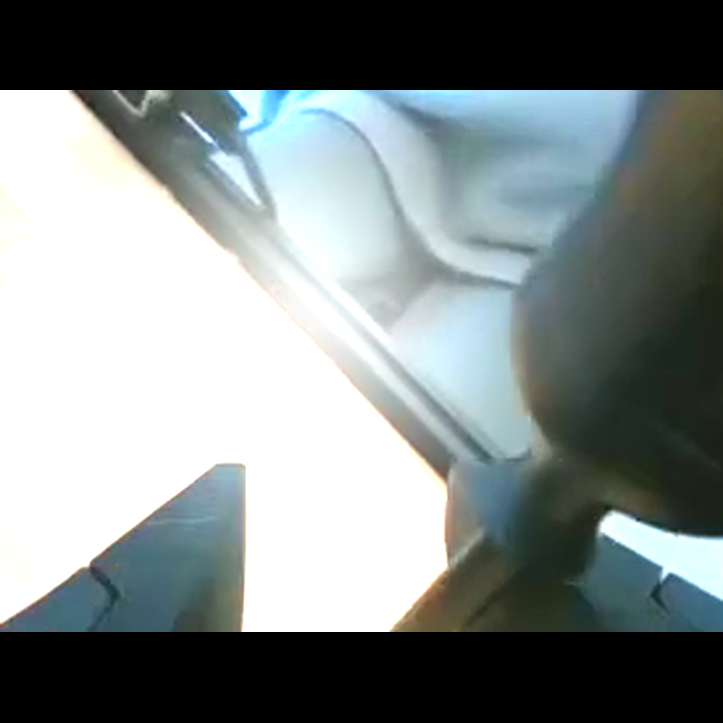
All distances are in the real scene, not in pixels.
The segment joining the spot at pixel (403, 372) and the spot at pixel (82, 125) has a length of 7.4 in.
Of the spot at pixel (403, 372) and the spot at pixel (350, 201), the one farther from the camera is the spot at pixel (350, 201).
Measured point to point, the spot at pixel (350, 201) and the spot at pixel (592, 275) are 27.6 in apart.
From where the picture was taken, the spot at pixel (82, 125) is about 15.0 in away.
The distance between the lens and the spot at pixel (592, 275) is 2.6 in.
